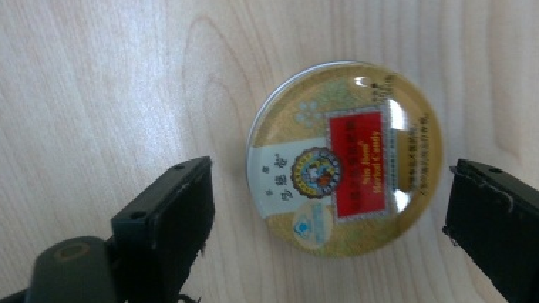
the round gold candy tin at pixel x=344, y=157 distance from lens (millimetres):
106
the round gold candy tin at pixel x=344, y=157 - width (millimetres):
69
